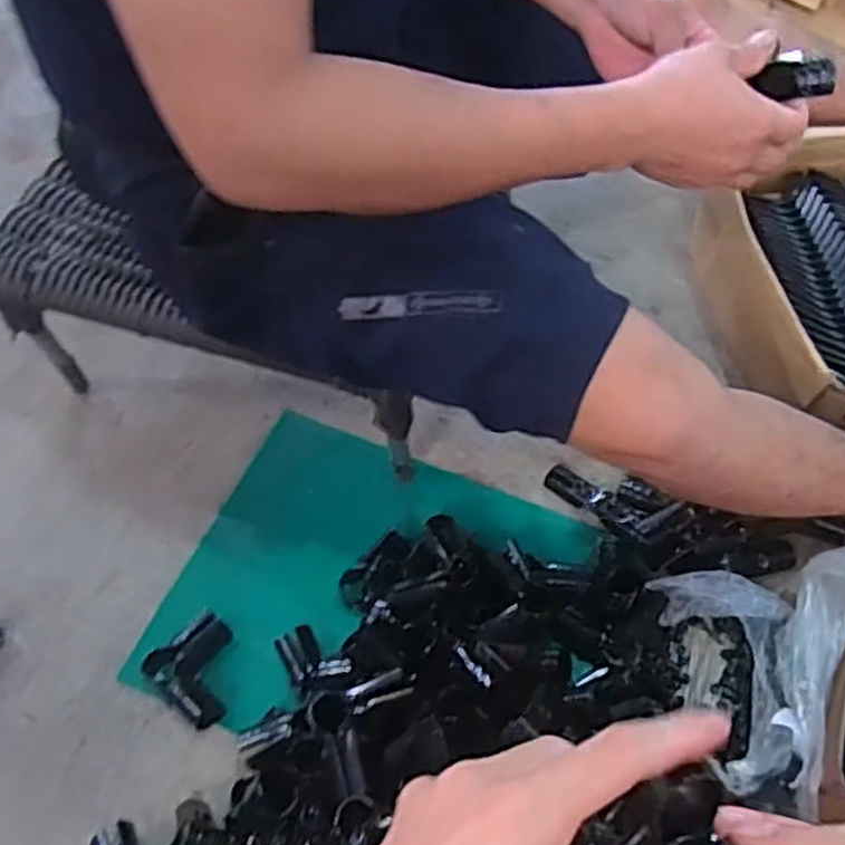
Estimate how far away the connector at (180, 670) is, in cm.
76.7
